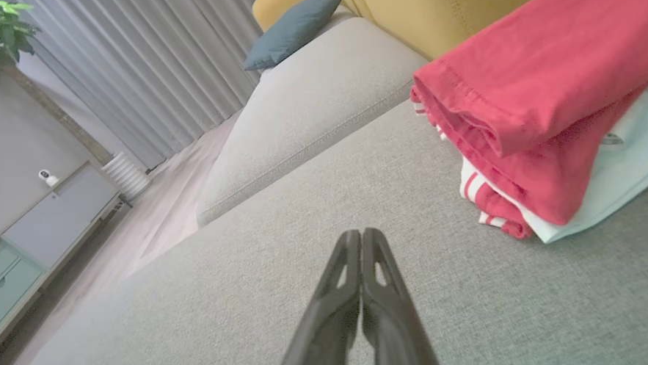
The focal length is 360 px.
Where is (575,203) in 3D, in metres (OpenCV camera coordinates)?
(0.113, 0.009, 0.152)

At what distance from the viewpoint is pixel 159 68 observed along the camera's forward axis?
376.4 centimetres

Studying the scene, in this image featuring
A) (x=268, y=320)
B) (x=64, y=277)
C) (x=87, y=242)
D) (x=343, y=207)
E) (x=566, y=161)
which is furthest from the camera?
(x=87, y=242)

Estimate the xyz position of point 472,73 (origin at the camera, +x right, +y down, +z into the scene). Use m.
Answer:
(0.082, -0.060, 0.197)

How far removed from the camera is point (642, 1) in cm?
15.5

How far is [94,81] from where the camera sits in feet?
12.53

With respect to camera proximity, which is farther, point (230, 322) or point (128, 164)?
point (128, 164)

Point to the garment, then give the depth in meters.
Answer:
(584, 101), 0.147 meters

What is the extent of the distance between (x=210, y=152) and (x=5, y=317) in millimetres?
1623

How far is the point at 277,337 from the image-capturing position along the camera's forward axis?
228 mm

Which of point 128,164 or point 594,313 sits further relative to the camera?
point 128,164

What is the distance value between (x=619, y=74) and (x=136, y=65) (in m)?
4.24

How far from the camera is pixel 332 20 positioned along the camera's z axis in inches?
69.99

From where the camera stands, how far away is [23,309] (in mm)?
2065

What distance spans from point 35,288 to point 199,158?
1.39 metres

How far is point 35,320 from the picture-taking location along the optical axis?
7.254 feet

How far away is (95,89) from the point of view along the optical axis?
385.1 centimetres

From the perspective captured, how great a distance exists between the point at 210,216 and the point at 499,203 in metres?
0.61
